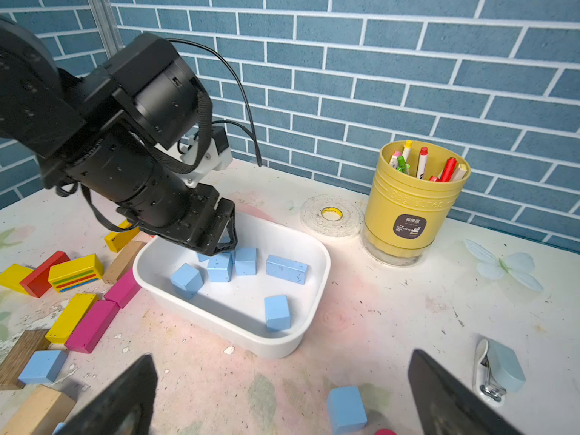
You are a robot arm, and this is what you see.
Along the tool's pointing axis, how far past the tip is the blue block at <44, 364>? roughly 12.7 cm
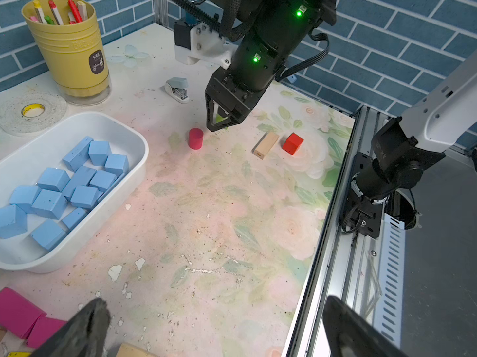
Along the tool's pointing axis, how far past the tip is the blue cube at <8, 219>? roughly 18.2 cm
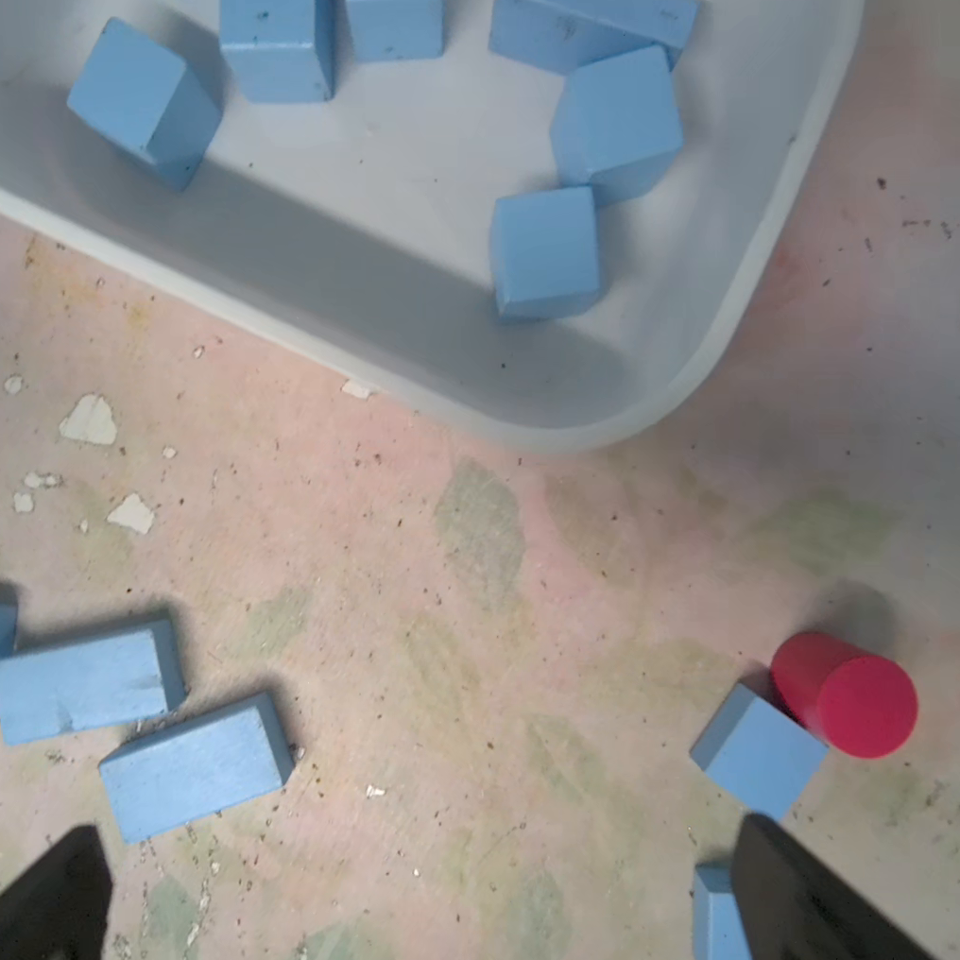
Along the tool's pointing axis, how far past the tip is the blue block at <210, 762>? roughly 9.4 cm
